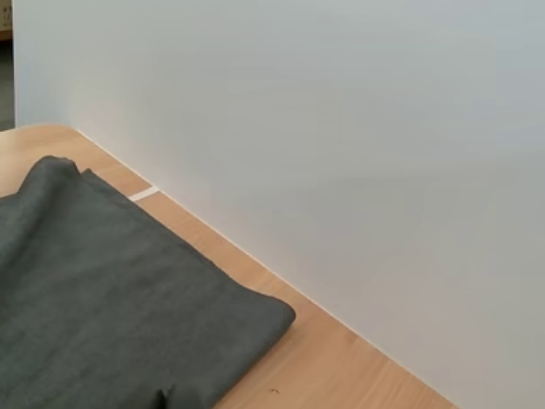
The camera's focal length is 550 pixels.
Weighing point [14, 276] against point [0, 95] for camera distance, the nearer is point [14, 276].
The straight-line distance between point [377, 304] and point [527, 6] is 32 centimeters.
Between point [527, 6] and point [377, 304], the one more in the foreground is point [527, 6].
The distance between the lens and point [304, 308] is 65 centimeters.
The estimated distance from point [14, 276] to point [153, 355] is 17 centimeters.
